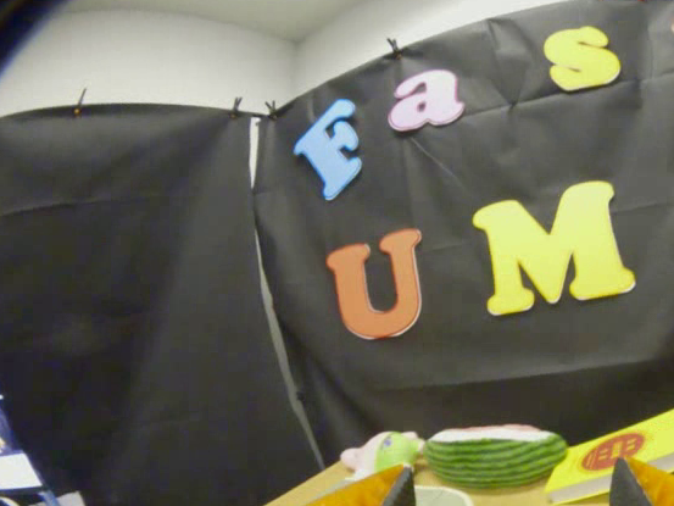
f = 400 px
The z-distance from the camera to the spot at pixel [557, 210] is 88.1 centimeters.
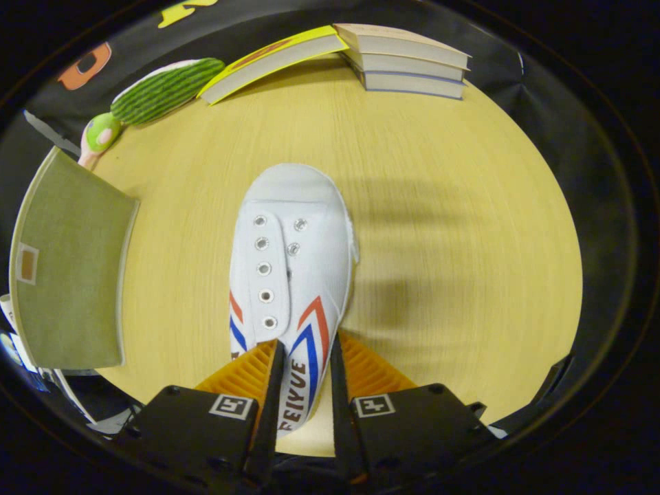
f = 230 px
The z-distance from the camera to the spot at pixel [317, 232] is 14.8 centimeters.
